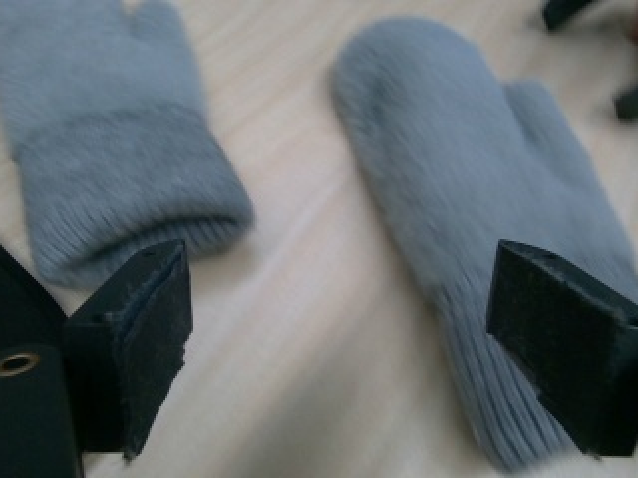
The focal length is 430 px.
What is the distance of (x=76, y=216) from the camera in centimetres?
14.6

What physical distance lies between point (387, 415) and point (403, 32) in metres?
0.18

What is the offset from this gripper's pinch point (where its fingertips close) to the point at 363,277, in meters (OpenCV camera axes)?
(0.013, 0.009, 0.068)

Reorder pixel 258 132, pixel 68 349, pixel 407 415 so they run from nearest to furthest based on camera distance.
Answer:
pixel 68 349 → pixel 407 415 → pixel 258 132

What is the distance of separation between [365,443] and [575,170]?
0.455 feet

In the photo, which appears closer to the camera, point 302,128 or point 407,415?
point 407,415

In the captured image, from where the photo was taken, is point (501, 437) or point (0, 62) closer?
point (501, 437)

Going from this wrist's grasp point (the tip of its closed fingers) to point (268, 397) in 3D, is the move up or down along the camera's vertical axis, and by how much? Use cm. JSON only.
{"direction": "down", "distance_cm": 4.9}

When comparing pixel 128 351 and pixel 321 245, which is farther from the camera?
pixel 321 245

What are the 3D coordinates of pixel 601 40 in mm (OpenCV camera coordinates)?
(186, -131, 291)

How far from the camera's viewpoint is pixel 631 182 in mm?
224

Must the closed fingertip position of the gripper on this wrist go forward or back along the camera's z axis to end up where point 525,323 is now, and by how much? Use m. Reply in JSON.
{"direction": "back", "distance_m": 0.026}

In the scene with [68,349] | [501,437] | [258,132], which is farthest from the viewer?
[258,132]

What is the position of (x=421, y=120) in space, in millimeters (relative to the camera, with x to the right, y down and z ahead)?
(43, -50, 184)

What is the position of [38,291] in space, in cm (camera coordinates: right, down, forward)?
(-10.5, 2.0, 15.8)

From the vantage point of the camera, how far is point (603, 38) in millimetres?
292

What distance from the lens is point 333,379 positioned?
0.521 feet

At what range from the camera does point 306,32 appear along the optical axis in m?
0.27

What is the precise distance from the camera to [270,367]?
0.16 m

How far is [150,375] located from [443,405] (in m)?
0.12

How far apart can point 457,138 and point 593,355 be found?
0.12 meters

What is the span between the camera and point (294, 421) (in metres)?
0.15

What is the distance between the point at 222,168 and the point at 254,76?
0.335 feet

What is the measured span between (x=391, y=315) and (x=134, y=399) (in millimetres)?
121

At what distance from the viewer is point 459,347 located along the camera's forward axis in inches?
5.81

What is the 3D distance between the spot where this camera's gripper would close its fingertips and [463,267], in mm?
61

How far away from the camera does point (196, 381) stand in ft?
0.51
